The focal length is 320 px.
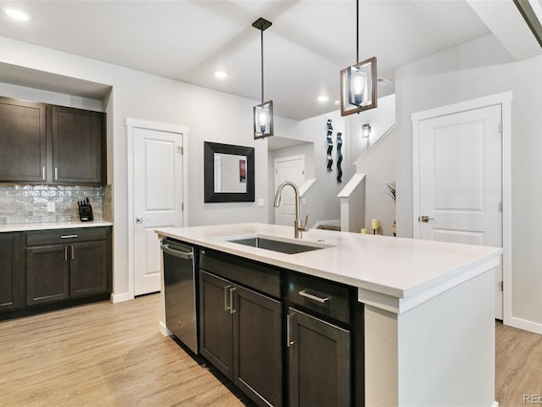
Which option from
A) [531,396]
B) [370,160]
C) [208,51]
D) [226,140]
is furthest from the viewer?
[370,160]

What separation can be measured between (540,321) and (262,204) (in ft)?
11.8

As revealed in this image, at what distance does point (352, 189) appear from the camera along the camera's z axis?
17.5 feet

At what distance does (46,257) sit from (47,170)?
956 millimetres

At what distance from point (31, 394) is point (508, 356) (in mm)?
3221

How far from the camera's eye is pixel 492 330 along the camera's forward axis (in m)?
1.62

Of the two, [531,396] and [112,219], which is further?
[112,219]

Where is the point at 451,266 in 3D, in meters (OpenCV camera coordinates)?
(0.74, 0.26, 1.28)

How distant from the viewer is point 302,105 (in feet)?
16.6

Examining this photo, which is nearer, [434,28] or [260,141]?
[434,28]

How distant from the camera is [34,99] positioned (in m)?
3.80

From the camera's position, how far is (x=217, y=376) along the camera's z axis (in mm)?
2114

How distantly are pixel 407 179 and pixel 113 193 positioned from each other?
3350 mm

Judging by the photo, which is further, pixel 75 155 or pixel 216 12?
pixel 75 155

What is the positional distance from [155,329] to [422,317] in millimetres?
2494

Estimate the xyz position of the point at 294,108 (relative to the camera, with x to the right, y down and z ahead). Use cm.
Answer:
(39, -157, 523)

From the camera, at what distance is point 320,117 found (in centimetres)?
679

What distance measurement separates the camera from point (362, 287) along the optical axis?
110 cm

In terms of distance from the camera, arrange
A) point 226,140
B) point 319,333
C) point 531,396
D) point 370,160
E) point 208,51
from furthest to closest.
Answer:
1. point 370,160
2. point 226,140
3. point 208,51
4. point 531,396
5. point 319,333

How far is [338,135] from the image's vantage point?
23.8 ft

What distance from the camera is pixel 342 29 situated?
2839 mm

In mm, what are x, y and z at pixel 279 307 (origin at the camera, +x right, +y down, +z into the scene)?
(40, 499, 1528)

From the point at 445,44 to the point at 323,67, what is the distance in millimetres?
1242
